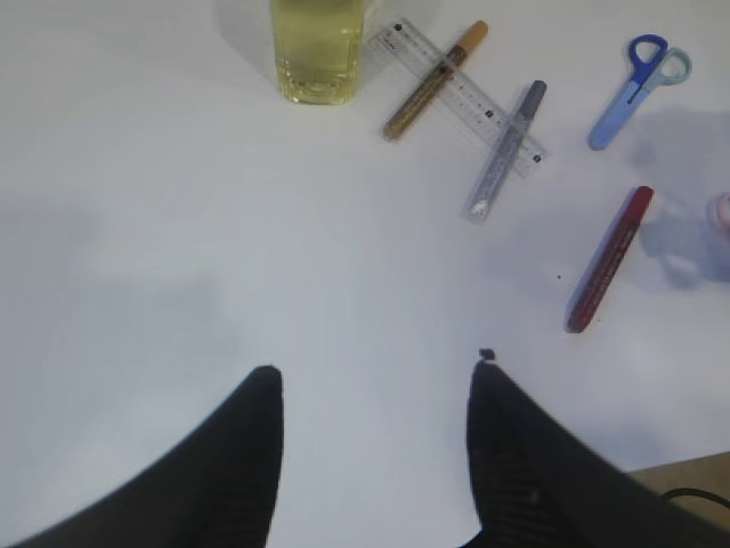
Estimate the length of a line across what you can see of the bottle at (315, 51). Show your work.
Physical size ≈ 5.6 cm
Edge pixels: (276, 51), (358, 51)
Size in pixels = 358 − 276 = 82 px
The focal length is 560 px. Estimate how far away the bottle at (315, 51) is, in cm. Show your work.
Depth = focal length × physical size / size in pixels = 560 × 5.6 / 82 = 38.2 cm
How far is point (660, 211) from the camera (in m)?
0.436
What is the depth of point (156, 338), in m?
0.377
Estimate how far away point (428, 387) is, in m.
0.383
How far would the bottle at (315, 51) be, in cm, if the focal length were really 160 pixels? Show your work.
Depth = focal length × physical size / size in pixels = 160 × 5.6 / 82 = 10.9 cm
